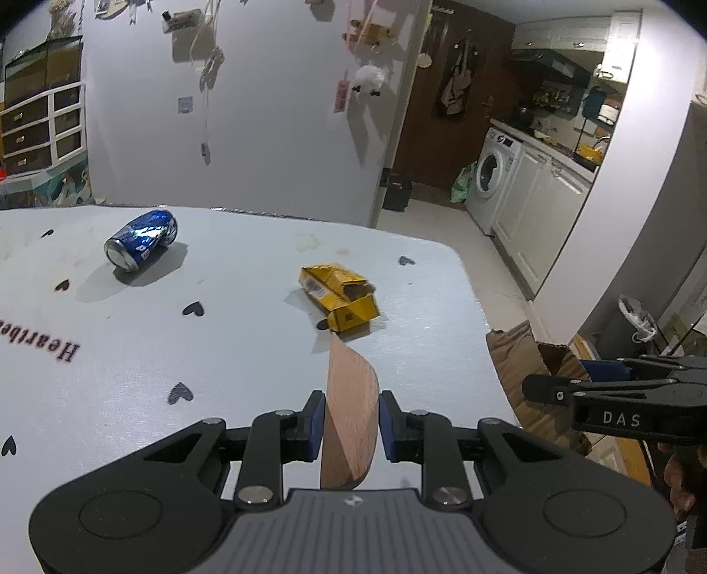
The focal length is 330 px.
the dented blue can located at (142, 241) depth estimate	35 centimetres.
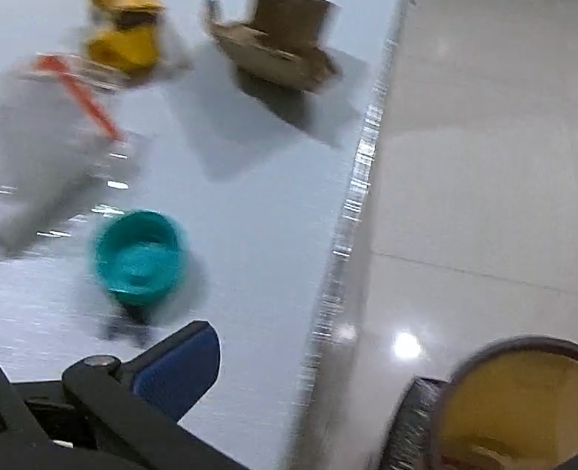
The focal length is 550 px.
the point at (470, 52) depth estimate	171 centimetres.
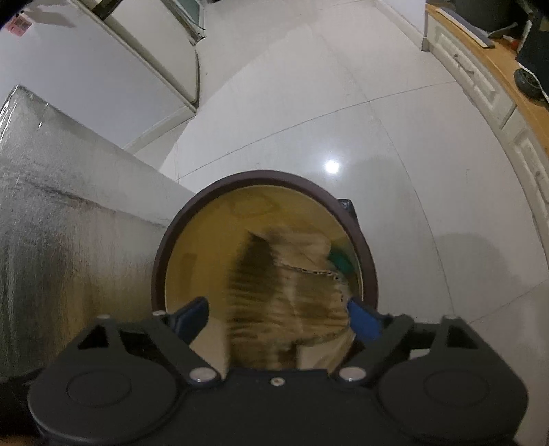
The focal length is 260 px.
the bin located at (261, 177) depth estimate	25 centimetres.
